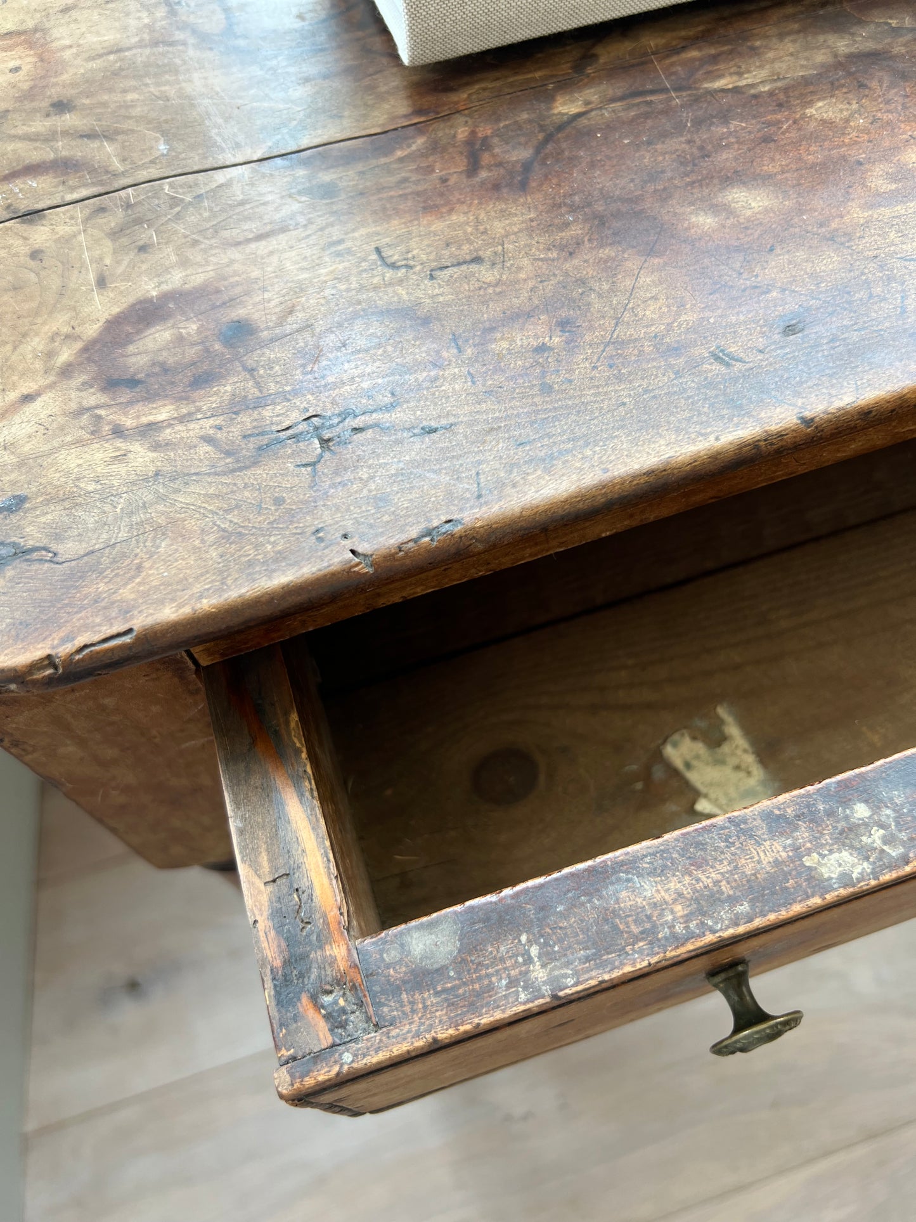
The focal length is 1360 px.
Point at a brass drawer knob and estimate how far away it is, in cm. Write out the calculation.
Position in the image: (747, 1013)
Edges: (722, 968), (762, 1042)
Size in pixels = √((762 - 722)² + (1042 - 968)²) = 84 px
Actual size ≈ 2.8 cm
Depth = focal length × actual size / size in pixels = 1360 × 2.8 / 84 = 45.3 cm
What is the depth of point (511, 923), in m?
0.395
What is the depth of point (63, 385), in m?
0.447
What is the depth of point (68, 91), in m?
0.519
